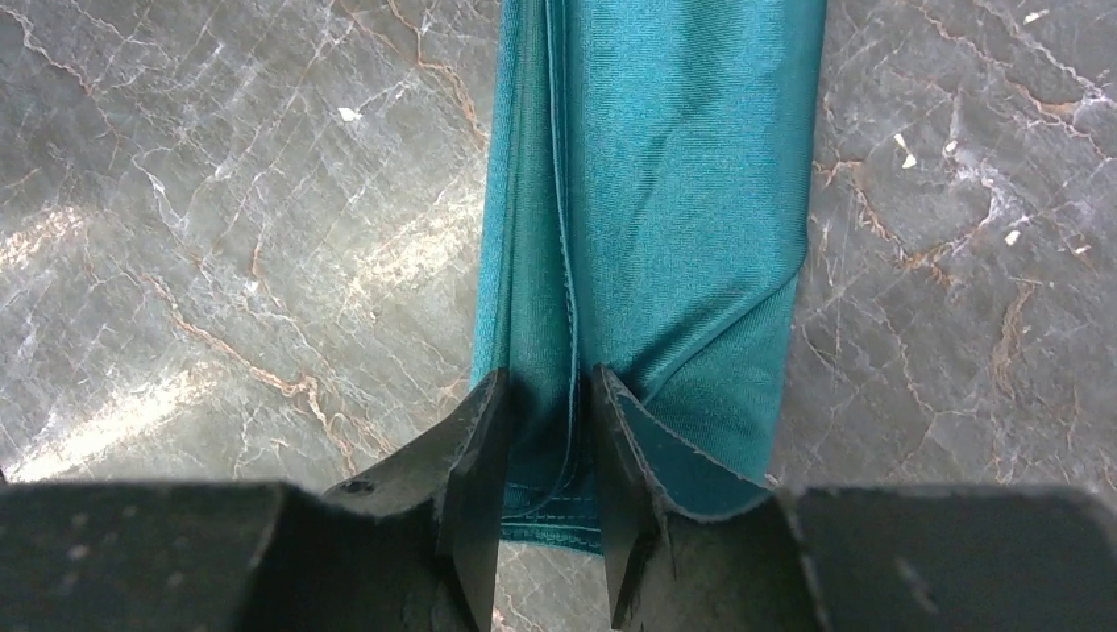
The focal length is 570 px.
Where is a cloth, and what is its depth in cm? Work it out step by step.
Location: (646, 229)
Opposite edges: (480, 258), (794, 282)
Span in pixels = √((794 − 480)² + (282 − 258)²) = 315 px
Real span ≈ 8.3 cm
Depth = focal length × real span / span in pixels = 570 × 8.3 / 315 = 15.0 cm
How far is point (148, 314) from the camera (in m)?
0.175
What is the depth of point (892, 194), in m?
0.145
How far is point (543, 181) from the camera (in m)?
0.148
